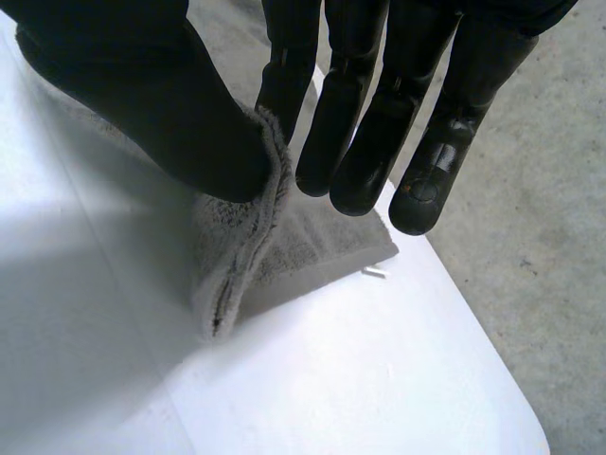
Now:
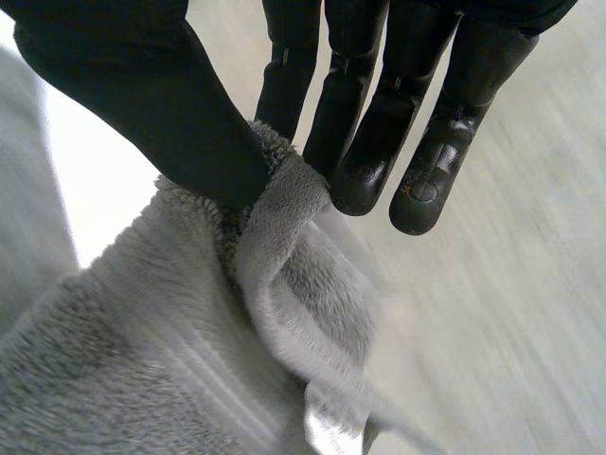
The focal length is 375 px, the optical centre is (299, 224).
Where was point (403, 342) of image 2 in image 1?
[512, 190]
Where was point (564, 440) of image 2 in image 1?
out of view
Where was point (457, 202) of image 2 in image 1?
[571, 30]
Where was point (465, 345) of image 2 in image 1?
[582, 182]
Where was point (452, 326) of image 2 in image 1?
[566, 166]
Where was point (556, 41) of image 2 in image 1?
out of view
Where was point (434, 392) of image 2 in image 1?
[547, 233]
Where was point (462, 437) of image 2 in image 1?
[580, 270]
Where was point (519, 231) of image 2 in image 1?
out of view
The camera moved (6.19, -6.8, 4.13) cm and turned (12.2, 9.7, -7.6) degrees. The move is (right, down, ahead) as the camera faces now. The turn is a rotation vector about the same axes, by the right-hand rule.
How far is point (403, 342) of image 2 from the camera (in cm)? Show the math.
Same point in image 1: (512, 190)
Lens distortion: small
With the camera's turn undone = (512, 190) rotated by (-12.2, -9.7, 7.6) degrees = (434, 292)
Shift in y = 292 - 342 = -50 px
Pixels from centre = 292 - 224 = 68 px
Depth = (focal length * move down - pixels from centre * move ahead) / shift = (375 * (-6.8) - 68 * 4.13) / (-50) = (-2550 - 280.84) / (-50) = -2830.84 / (-50) = 56.6 cm
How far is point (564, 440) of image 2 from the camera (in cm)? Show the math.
Same point in image 1: out of view, so can't triangulate
Depth: about 47.5 cm
